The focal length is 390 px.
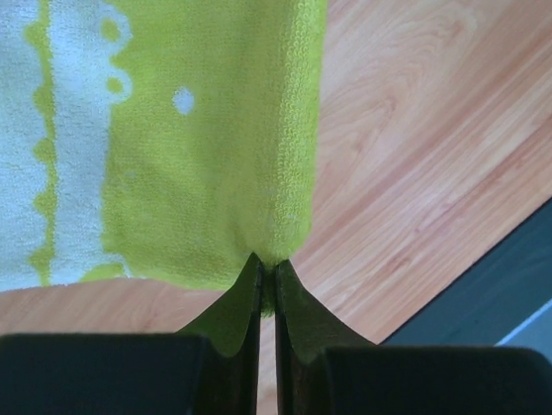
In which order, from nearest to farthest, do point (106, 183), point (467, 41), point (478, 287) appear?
point (106, 183)
point (467, 41)
point (478, 287)

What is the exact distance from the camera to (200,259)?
166 millimetres

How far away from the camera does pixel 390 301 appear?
292 mm

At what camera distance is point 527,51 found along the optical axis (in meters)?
0.222

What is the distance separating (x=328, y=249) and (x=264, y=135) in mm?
129

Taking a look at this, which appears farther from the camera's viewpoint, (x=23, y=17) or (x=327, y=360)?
(x=23, y=17)

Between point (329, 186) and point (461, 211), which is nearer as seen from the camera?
point (329, 186)

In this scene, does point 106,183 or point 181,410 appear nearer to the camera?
point 181,410

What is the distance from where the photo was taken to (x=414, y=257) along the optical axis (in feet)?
0.904

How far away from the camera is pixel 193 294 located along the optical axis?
0.227 meters

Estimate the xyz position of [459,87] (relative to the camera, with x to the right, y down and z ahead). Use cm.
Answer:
(10.3, -6.8, 21.8)

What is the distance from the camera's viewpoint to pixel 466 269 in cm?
30.6

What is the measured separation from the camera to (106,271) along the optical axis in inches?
6.79

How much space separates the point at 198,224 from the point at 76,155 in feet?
0.180

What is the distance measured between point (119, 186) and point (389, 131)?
0.145 meters

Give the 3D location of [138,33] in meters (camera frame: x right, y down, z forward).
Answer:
(-0.050, -0.064, 0.140)

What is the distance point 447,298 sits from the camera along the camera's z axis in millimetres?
311

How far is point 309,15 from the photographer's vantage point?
122mm

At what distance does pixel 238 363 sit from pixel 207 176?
12.0 cm

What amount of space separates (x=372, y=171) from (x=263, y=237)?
117 mm

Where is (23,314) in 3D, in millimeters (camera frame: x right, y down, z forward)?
(-132, 56, 197)

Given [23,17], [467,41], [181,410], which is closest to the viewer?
[181,410]

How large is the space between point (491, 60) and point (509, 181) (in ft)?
0.310
